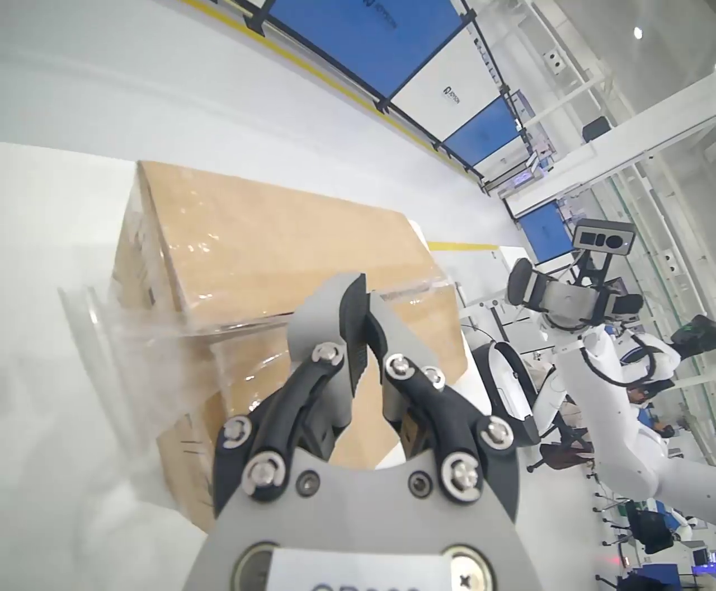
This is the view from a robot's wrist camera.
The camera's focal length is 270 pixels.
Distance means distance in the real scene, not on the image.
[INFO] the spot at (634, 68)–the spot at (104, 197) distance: 6.4 m.
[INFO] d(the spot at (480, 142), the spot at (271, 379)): 4.6 m.
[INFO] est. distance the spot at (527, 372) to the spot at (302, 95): 2.6 m.
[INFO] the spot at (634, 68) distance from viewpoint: 3.5 m.
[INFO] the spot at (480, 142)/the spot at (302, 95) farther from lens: The spot at (480, 142).
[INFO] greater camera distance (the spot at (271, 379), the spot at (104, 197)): The spot at (104, 197).
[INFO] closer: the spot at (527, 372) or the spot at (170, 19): The spot at (170, 19).
